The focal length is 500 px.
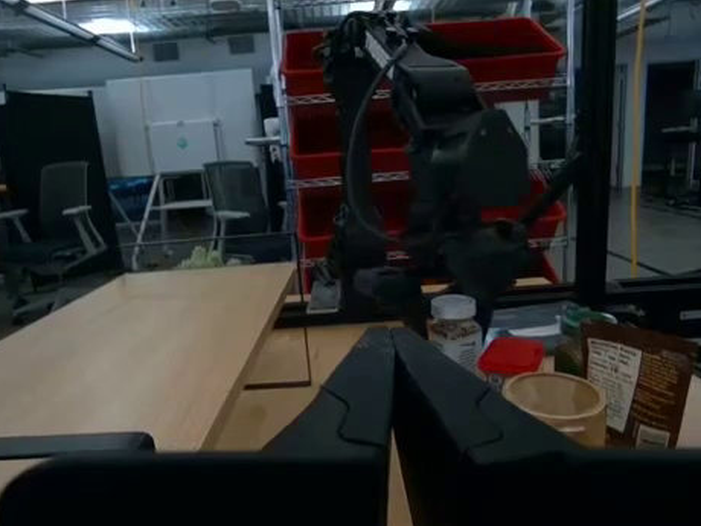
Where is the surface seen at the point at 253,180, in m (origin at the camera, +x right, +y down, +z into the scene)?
(-0.690, -0.586, 3.525)

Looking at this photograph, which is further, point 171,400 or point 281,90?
point 281,90

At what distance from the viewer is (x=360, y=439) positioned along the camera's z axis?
0.060 m

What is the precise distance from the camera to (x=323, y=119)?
2168 mm

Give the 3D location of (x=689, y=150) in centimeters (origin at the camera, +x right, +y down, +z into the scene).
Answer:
(310.6, -103.2, 448.2)

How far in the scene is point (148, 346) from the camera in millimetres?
325

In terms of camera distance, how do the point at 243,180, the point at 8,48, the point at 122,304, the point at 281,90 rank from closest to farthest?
1. the point at 122,304
2. the point at 281,90
3. the point at 243,180
4. the point at 8,48

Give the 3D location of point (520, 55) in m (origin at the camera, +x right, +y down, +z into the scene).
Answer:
(0.632, -0.771, 1.830)

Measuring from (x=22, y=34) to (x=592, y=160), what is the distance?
18.274 feet

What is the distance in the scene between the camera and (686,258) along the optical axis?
3.257 metres

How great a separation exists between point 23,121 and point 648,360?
14.025 ft

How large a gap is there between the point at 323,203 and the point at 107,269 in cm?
251.0

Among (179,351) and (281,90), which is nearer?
(179,351)

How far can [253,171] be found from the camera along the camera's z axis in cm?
352.6

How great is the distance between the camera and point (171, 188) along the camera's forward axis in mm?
4845

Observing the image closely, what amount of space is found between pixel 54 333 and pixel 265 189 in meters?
3.367

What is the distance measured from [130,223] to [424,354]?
4.994m

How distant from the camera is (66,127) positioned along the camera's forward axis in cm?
377.8

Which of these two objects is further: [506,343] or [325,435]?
[506,343]

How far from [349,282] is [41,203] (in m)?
3.541

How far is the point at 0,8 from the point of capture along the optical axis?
4.515m

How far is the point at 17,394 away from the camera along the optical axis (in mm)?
265

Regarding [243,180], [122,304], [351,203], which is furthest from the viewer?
[243,180]
